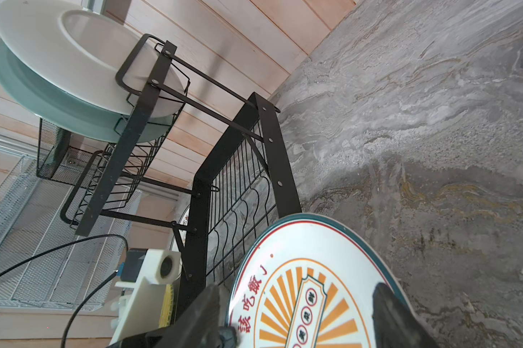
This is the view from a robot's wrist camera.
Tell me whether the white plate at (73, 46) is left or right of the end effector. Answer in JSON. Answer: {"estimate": "left"}
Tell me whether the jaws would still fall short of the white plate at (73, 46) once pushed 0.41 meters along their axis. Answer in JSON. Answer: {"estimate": false}
